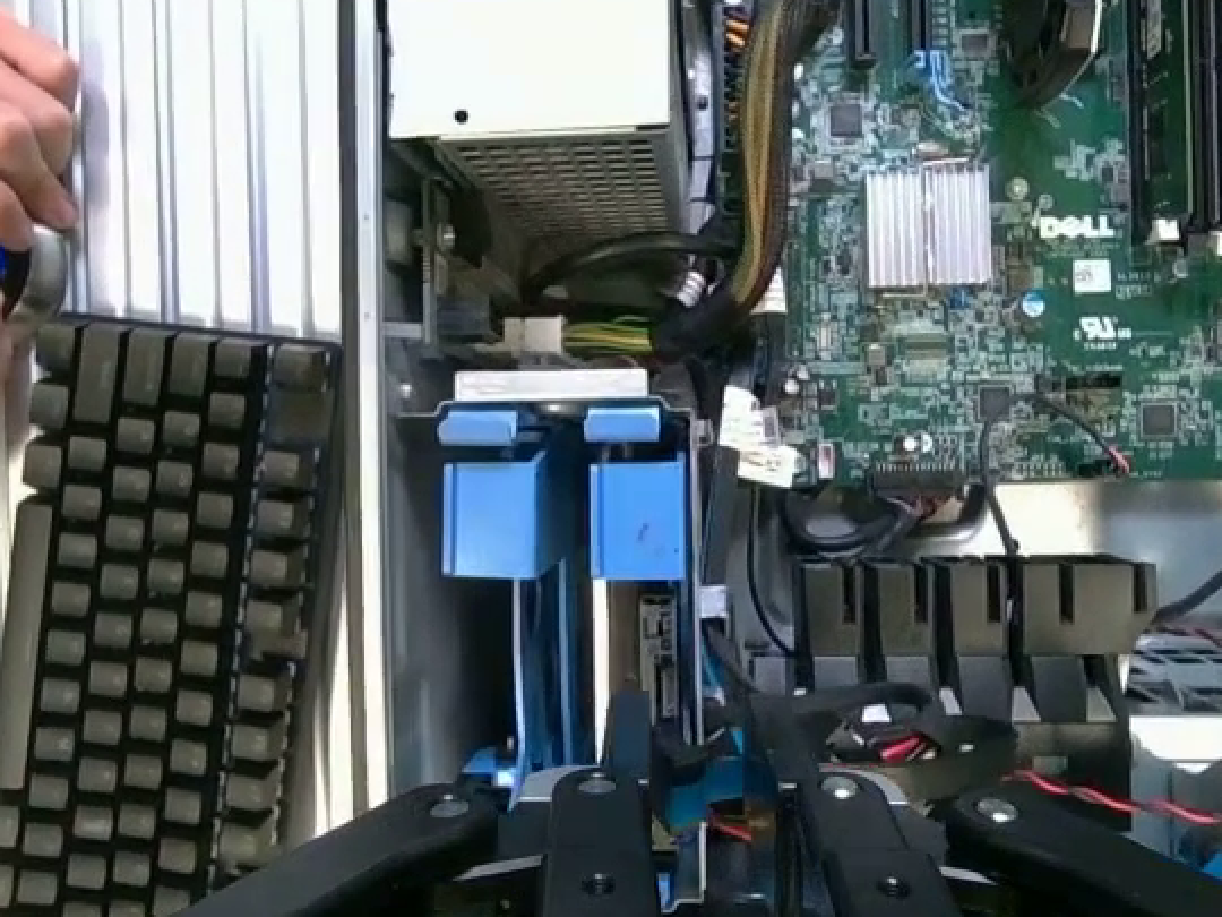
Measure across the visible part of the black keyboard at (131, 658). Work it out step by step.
Real size ≈ 12.1 cm
Endpoints: (3, 644), (300, 677)
Size in the image = √((300 − 3)² + (677 − 644)²) = 299 px
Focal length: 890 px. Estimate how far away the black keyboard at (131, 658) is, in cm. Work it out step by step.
Depth = focal length × real size ÷ size in the image = 890 × 12.1 ÷ 299 = 36.0 cm
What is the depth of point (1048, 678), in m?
0.253
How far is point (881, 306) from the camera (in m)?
0.331
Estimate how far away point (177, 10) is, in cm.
38.2
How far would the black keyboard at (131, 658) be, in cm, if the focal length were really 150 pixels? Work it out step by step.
Depth = focal length × real size ÷ size in the image = 150 × 12.1 ÷ 299 = 6.1 cm
